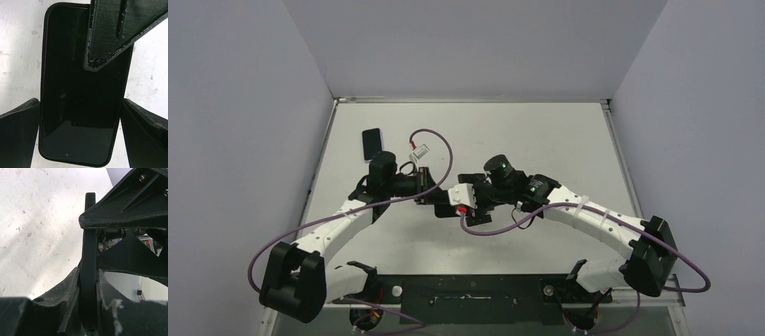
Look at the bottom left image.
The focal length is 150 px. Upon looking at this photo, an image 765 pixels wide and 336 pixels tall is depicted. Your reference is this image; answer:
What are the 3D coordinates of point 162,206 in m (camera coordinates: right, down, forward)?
(0.067, -0.039, 0.126)

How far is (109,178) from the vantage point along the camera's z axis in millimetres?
666

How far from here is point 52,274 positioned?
34.7 centimetres

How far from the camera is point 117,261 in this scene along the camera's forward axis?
7.52 inches

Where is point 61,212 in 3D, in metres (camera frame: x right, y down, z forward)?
(-0.056, -0.100, 0.392)

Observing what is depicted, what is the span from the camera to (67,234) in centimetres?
40.2

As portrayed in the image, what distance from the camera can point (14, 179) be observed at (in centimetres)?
29.4

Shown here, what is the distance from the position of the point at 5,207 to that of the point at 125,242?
0.214 m

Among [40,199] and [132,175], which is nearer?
[132,175]

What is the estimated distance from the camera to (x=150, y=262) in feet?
0.614

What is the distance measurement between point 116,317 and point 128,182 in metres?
0.143

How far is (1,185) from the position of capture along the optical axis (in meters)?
0.273

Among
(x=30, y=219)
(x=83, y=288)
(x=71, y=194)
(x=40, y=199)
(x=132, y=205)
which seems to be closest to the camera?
(x=83, y=288)

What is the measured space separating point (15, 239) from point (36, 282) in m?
0.091

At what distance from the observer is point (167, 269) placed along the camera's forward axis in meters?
0.180

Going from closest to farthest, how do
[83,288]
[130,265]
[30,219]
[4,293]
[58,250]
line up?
1. [83,288]
2. [130,265]
3. [4,293]
4. [30,219]
5. [58,250]

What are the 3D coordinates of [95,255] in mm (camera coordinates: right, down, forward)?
(10, 3, 122)

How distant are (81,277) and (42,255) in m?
0.235

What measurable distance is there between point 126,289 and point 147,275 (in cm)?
57.8

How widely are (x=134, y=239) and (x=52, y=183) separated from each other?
10.48 inches

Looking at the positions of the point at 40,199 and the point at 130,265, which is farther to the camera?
the point at 40,199

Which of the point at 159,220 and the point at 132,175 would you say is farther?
the point at 132,175

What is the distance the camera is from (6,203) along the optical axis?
0.277 metres
